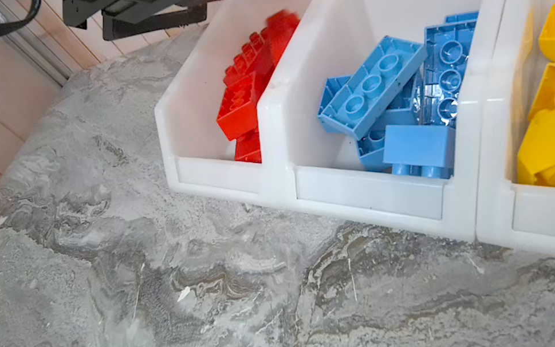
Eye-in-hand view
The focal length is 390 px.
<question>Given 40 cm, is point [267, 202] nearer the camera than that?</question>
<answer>yes</answer>
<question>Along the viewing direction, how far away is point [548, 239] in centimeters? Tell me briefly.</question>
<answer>Close to 16.7 cm.</answer>
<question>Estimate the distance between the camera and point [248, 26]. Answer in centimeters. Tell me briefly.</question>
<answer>37.8 cm.</answer>
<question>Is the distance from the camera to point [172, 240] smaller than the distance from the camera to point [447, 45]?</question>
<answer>no</answer>
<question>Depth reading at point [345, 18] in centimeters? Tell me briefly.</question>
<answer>About 28.7 cm.</answer>
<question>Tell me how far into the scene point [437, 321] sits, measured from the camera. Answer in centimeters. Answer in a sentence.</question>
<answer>It's roughly 20.1 cm from the lens.</answer>
